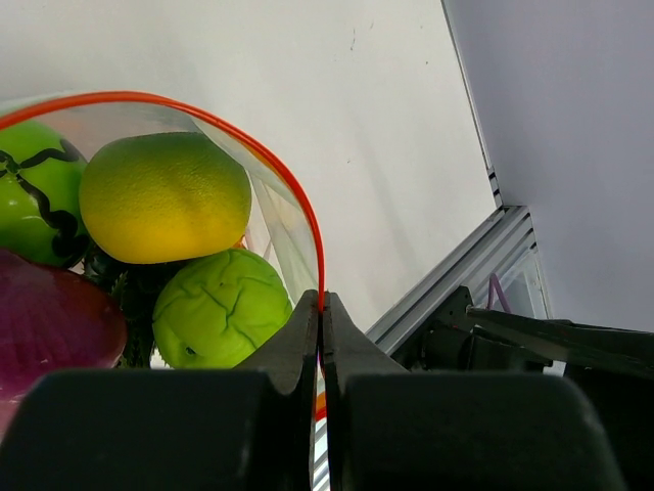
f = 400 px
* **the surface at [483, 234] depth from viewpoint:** 62 cm
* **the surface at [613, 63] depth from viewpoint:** 48 cm
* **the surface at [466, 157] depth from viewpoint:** 57 cm
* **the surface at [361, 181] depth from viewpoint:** 46 cm
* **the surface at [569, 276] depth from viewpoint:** 69 cm
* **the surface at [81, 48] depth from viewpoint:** 29 cm
